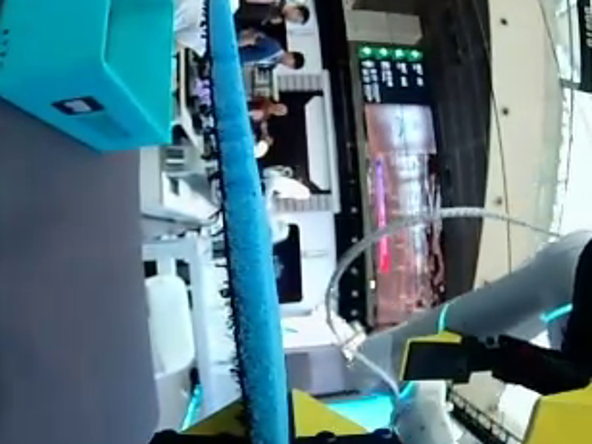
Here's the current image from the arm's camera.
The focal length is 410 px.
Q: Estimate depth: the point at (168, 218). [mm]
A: Close to 3043 mm.
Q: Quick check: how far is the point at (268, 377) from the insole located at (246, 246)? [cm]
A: ~2.1 cm
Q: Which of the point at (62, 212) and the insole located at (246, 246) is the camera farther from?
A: The point at (62, 212) is more distant.
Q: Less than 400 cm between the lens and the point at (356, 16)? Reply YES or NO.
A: NO
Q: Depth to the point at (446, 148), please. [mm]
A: Looks like 6952 mm.
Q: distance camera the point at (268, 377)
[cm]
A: That's 6.0 cm.
